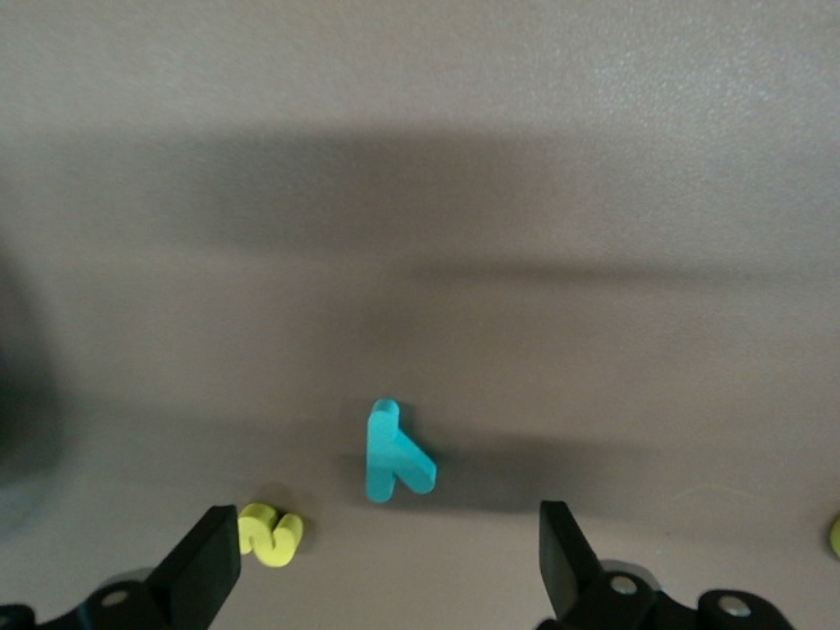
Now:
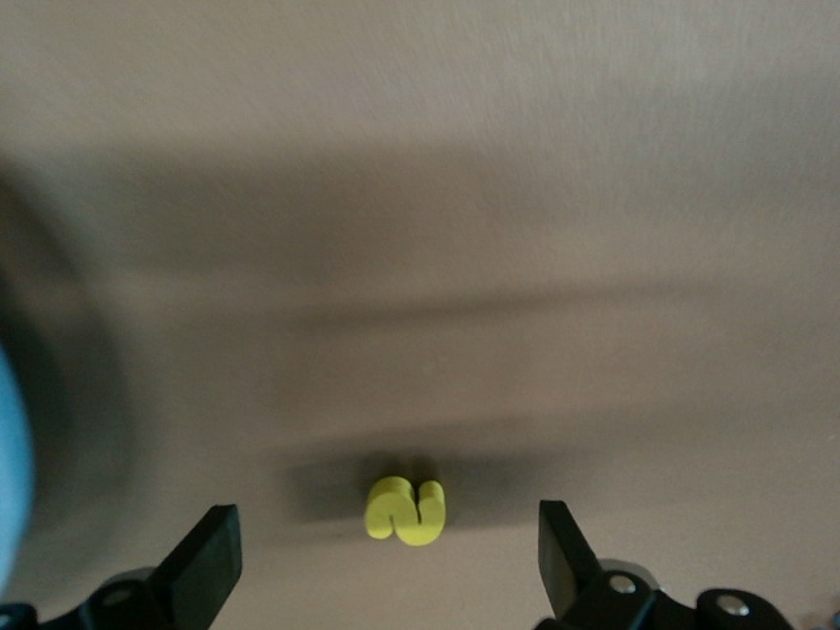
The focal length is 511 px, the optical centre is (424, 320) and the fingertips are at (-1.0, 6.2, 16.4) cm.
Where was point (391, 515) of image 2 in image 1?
[251, 536]
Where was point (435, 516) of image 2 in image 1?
[288, 544]
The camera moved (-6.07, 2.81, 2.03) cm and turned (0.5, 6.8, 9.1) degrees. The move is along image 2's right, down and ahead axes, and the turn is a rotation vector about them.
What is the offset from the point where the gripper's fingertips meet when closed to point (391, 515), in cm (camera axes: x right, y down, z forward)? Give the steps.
Match in image 1: (251, 536)
Lens distortion: small
With the camera's turn undone = (251, 536) rotated by (-0.5, -6.8, -9.1) degrees = (219, 582)
Shift in x = 219 − 391 = -172 px
Pixels from centre = 219 − 424 = -205 px
Depth = (focal length × move right − pixels from centre × move ahead) / shift = (511 × (-6.07) − (-205) × 2.03) / (-172) = (-3101.77 − (-416.15)) / (-172) = -2685.62 / (-172) = 15.6 cm
Right of the camera = (x − centre x) × depth / focal length = (391 − 424) × 15.6 / 511 = -1.0 cm
Down from the camera = (y − centre y) × depth / focal length = (515 − 320) × 15.6 / 511 = 6.0 cm
From the fingertips = (right, down, depth) − fingertips = (-1.0, 6.0, 15.6) − (-1.0, 6.2, 16.4) = (0.0, -0.2, -0.8) cm
Is that point where the fingertips would close? yes
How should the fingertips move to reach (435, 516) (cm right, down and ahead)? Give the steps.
Match in image 1: (288, 544)
Lens distortion: small
With the camera's turn undone = (288, 544) rotated by (-0.5, -6.8, -9.1) degrees = (260, 582)
Shift in x = 260 − 435 = -175 px
Pixels from centre = 260 − 424 = -164 px
Depth = (focal length × move right − pixels from centre × move ahead) / shift = (511 × (-6.07) − (-164) × 2.03) / (-175) = (-3101.77 − (-332.92)) / (-175) = -2768.85 / (-175) = 15.8 cm
Right of the camera = (x − centre x) × depth / focal length = (435 − 424) × 15.8 / 511 = 0.3 cm
Down from the camera = (y − centre y) × depth / focal length = (516 − 320) × 15.8 / 511 = 6.1 cm
From the fingertips = (right, down, depth) − fingertips = (0.3, 6.1, 15.8) − (-1.0, 6.2, 16.4) = (1.3, -0.1, -0.6) cm
Is that point where the fingertips would close? yes
